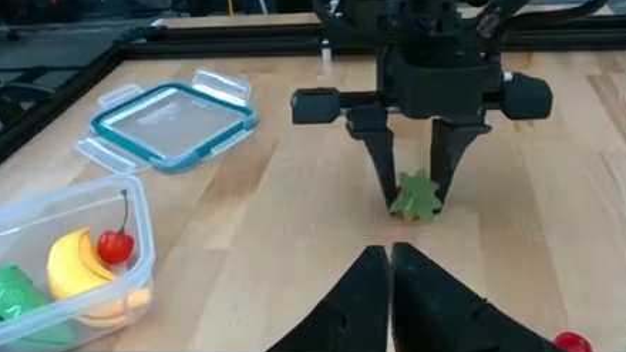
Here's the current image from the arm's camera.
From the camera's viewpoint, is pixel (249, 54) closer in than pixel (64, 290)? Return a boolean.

false

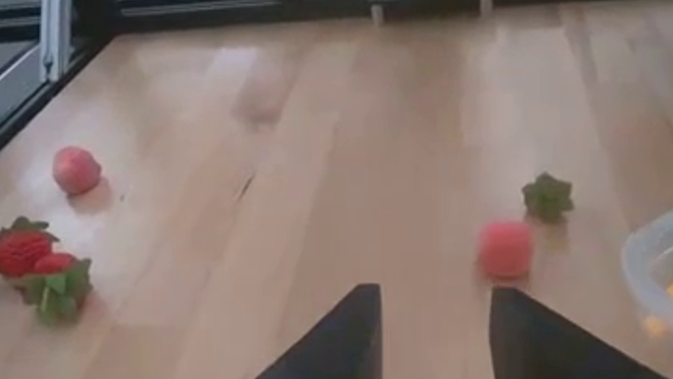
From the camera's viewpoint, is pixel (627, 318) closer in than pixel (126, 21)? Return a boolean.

true

